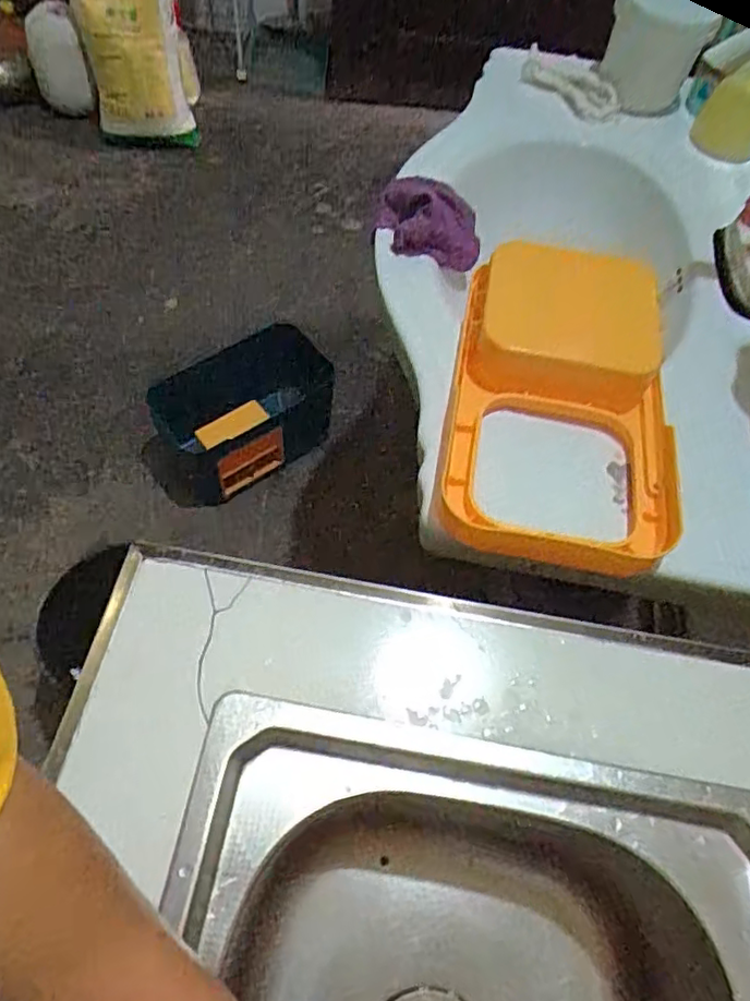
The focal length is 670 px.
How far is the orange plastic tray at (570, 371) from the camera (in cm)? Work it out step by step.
Edge pixels: (560, 248), (560, 569)
Physical size: about 28.5 cm
Size in the image = 569 - 248 = 321 px
Distance = focal length * physical size / size in the image = 670 * 28.5 / 321 = 59.5 cm
